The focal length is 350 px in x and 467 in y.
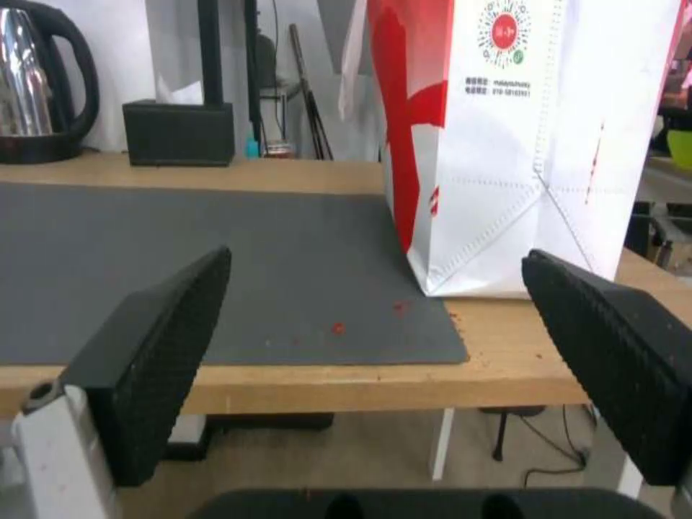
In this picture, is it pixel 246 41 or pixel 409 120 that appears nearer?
pixel 409 120

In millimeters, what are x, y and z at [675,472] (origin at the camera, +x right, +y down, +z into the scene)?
(68, 33, 73)

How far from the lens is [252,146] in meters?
1.197

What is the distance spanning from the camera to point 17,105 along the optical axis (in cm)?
66.9

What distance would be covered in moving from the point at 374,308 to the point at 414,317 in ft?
0.126

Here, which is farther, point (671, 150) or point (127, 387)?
point (671, 150)

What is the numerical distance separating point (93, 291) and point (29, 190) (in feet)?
1.200

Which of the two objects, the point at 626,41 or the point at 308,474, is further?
the point at 308,474

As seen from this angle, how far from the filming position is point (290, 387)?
0.256 m

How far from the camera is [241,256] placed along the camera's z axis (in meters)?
0.414

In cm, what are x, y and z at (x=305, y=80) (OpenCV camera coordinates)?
(-30.9, -97.4, 252.7)

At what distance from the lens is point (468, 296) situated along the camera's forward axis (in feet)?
1.195

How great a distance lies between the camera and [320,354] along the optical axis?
11.07 inches

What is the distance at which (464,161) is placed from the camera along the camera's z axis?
1.047 ft

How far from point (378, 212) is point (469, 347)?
0.975ft

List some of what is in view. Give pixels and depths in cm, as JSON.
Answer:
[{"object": "bag", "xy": [520, 145], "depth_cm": 31.1}]

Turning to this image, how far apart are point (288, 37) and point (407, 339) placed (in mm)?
2664

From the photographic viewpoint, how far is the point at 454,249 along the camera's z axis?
34.1 cm
